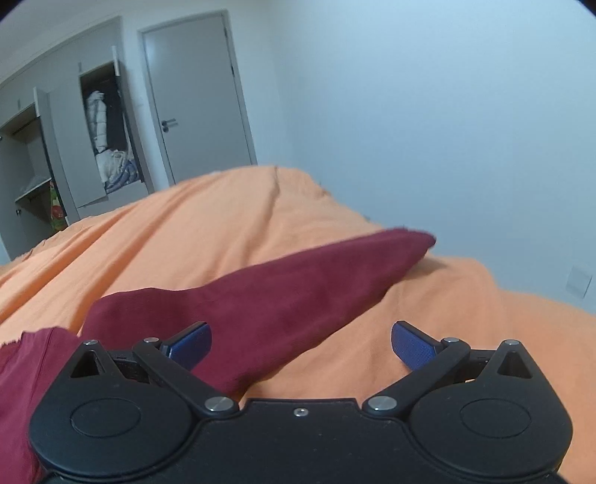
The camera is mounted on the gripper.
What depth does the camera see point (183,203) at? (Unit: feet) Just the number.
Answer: 1.6
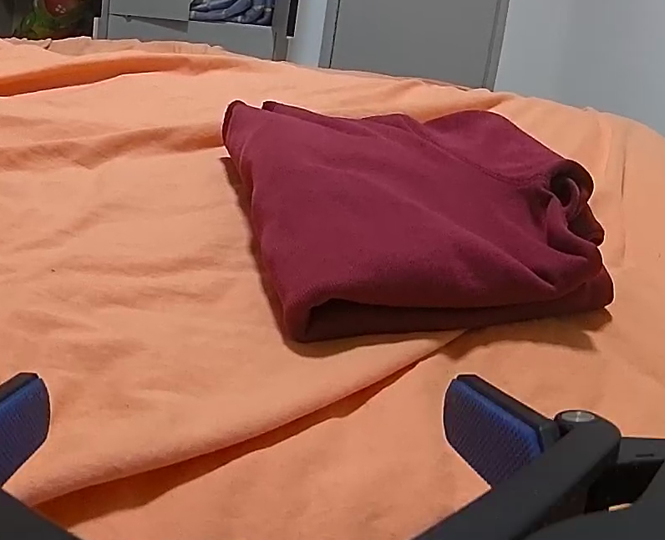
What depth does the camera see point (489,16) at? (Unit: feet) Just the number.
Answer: 9.7
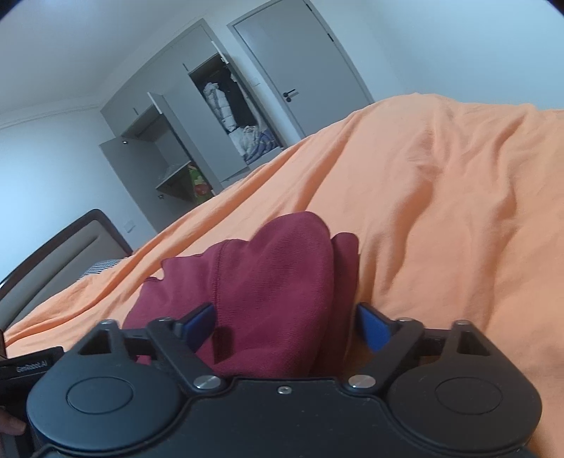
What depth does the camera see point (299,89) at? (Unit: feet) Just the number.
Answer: 8.2
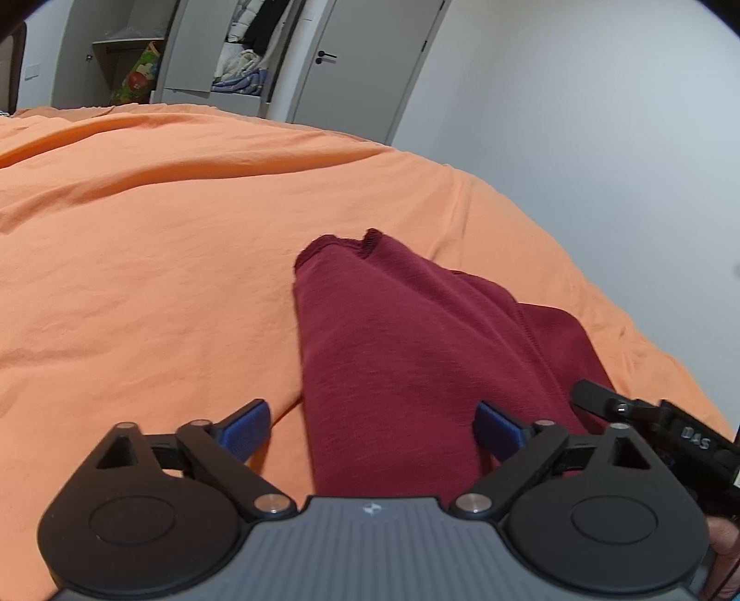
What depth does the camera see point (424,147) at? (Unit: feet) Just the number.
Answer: 9.2
